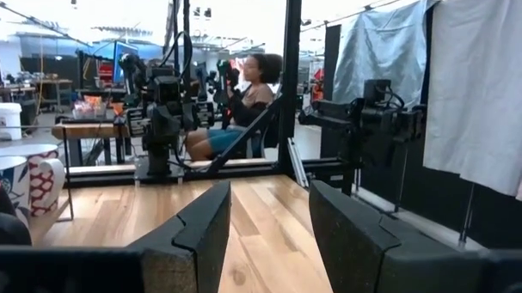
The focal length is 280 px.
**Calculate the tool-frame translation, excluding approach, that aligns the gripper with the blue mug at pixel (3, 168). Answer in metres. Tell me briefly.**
Go 0.324 metres left and 0.093 metres down.

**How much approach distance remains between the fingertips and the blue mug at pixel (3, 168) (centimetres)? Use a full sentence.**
Projected onto the approach axis, the distance from the fingertips to the blue mug at pixel (3, 168) comes to 22.2 centimetres.

